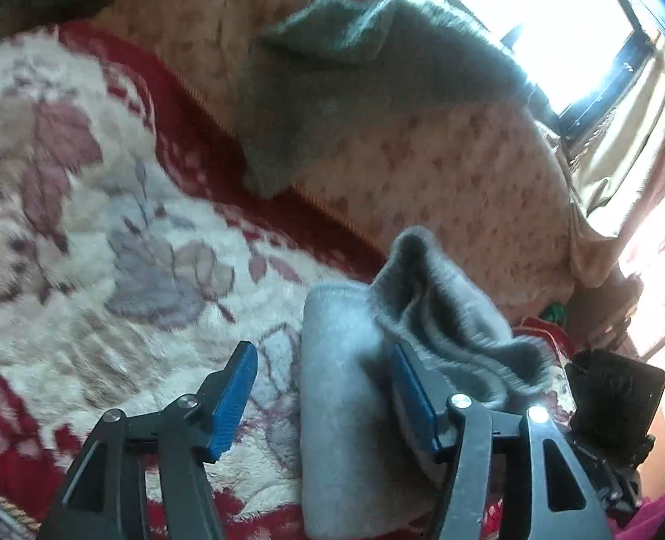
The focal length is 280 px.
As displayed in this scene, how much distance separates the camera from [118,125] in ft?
0.633

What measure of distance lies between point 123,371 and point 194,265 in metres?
0.128

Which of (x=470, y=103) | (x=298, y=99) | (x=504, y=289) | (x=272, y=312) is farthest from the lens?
(x=504, y=289)

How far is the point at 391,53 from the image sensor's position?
0.353m

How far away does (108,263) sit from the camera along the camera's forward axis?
17.5 cm

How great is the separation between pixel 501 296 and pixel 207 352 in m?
0.725

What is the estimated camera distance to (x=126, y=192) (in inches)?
8.57

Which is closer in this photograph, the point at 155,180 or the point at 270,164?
the point at 155,180

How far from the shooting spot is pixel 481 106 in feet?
1.474

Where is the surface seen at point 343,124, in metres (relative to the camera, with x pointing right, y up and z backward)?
(0.018, 0.221, -0.375)

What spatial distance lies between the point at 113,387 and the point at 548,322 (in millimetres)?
1119

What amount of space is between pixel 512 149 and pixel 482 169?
12.0 cm

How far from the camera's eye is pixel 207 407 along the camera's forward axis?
0.070 metres

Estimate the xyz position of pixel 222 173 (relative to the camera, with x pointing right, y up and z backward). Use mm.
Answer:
(-155, 138, -352)

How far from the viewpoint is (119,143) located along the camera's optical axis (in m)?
0.198

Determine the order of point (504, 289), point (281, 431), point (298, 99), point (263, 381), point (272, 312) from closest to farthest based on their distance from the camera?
1. point (281, 431)
2. point (263, 381)
3. point (272, 312)
4. point (298, 99)
5. point (504, 289)

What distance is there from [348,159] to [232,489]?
45.5cm

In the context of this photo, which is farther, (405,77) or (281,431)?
(405,77)

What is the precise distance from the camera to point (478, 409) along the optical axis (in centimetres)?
6.6

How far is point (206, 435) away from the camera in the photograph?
0.062m

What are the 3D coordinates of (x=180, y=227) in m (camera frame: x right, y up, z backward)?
(-0.166, 0.047, -0.267)

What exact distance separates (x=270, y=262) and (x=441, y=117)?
1.405 ft

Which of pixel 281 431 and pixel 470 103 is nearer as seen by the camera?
pixel 281 431
